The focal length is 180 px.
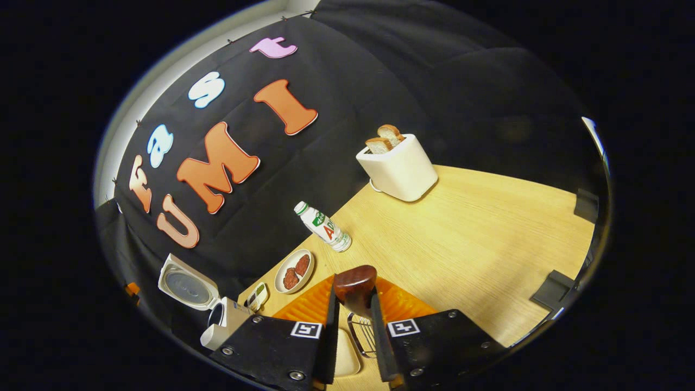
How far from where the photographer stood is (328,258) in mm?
486

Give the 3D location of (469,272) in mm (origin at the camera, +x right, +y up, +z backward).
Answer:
(186, -129, -199)

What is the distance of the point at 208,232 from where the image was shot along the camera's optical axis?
2.057ft

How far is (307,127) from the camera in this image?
24.93 inches

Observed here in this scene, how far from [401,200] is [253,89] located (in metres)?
0.769

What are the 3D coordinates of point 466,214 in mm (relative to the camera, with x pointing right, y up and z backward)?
(232, -34, -289)

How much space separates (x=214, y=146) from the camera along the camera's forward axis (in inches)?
20.91

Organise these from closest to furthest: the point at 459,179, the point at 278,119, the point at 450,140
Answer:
the point at 459,179 < the point at 278,119 < the point at 450,140

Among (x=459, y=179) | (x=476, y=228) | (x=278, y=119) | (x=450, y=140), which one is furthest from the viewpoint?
(x=450, y=140)

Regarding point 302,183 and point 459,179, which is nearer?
point 459,179

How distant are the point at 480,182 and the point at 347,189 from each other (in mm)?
552

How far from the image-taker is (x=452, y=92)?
472 millimetres

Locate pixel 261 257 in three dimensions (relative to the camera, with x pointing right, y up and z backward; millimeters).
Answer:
(-442, -335, -757)

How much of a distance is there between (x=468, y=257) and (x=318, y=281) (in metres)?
0.377

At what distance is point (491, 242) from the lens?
0.676 feet

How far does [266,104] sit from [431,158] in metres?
0.846

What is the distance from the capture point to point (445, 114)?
1.957 ft

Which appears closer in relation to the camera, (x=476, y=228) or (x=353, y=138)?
(x=476, y=228)

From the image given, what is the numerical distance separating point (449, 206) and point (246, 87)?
87.8 centimetres

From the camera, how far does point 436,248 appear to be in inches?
11.12

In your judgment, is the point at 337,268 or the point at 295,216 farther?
the point at 295,216

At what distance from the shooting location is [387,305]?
0.301 ft

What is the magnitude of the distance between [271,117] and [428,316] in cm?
76.7
